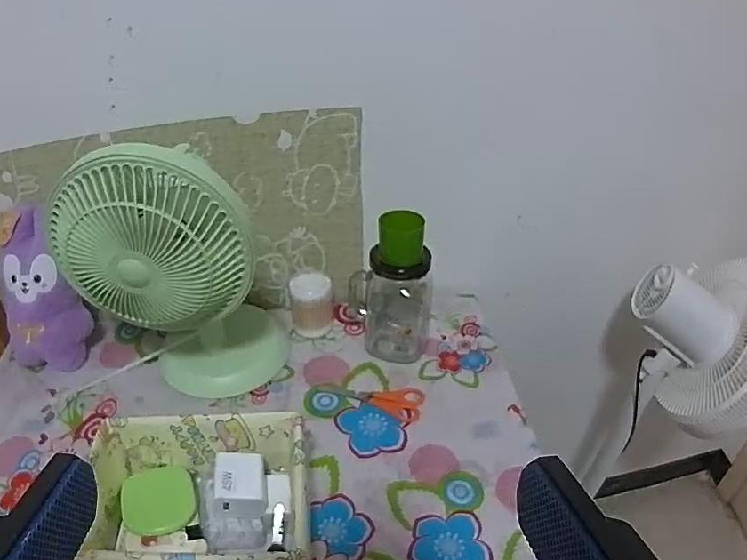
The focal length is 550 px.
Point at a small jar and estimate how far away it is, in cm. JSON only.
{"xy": [310, 306], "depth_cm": 70.3}
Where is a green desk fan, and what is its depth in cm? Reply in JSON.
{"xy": [159, 261], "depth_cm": 49.0}
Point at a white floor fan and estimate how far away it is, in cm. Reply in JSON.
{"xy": [710, 341], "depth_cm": 63.4}
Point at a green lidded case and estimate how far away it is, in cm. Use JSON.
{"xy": [159, 499], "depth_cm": 48.5}
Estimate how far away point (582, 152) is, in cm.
67.8
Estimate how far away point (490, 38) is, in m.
0.586
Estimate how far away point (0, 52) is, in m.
0.553
